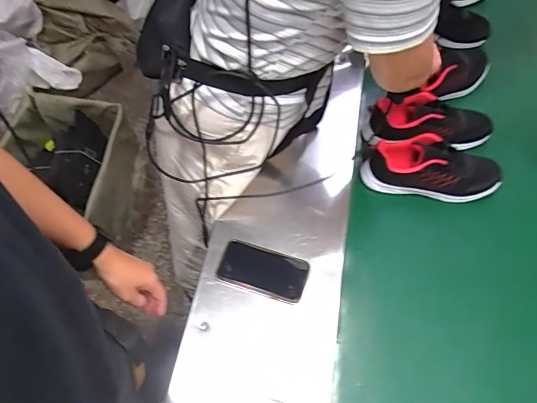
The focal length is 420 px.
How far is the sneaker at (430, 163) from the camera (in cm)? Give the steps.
Edge pixels: (363, 161), (502, 180)
Actual size across the line of sight ~ 27.7 cm
Size in pixels = sqrt((502 - 363)**2 + (180 - 161)**2) = 140 px
Depth = focal length * actual size / size in pixels = 420 * 27.7 / 140 = 83.1 cm
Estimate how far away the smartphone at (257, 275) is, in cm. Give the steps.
Edge pixels: (221, 259), (305, 284)
Actual size across the line of sight ~ 15.1 cm
Size in pixels = sqrt((305 - 221)**2 + (284 - 259)**2) = 88 px
Depth = focal length * actual size / size in pixels = 420 * 15.1 / 88 = 72.1 cm
